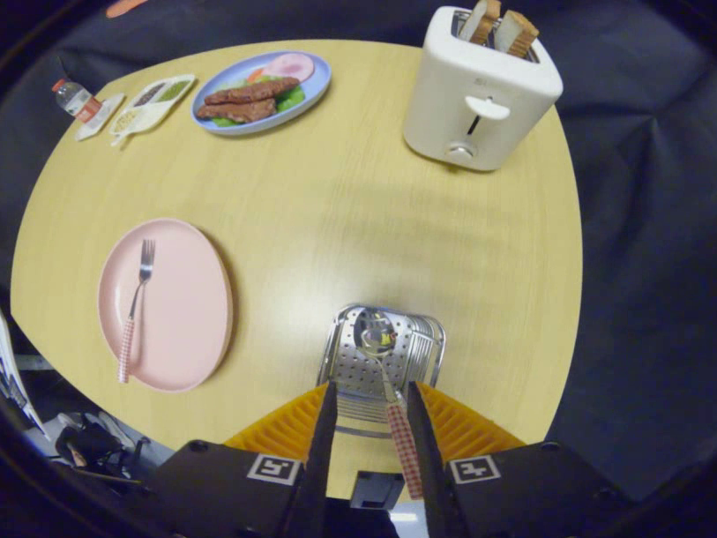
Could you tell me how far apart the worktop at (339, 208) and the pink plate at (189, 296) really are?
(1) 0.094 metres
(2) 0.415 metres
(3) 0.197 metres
3
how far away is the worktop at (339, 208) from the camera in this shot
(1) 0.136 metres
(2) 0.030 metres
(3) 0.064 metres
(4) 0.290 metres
4
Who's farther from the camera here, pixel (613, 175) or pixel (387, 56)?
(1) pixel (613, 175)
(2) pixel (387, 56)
1
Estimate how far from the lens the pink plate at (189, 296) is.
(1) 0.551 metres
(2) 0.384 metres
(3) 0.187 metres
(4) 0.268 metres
4
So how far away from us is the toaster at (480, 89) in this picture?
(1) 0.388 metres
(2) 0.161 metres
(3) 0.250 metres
2
